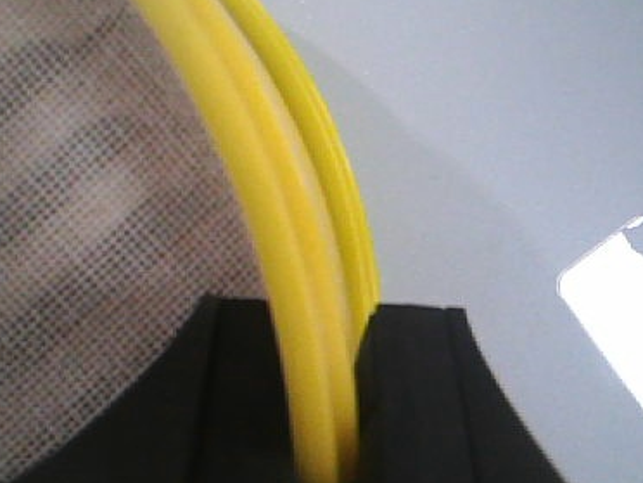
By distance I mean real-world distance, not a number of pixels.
The distance of pixel column 298, row 404 from pixel column 448, row 482 is about 18 mm.
Along the camera's viewing axis, pixel column 173, row 14 is 94 mm out.
Checking pixel column 308, row 83 against pixel column 298, row 404, the one with less depth is pixel column 298, row 404.
The range from the camera to pixel column 593, row 179 is 230 mm.
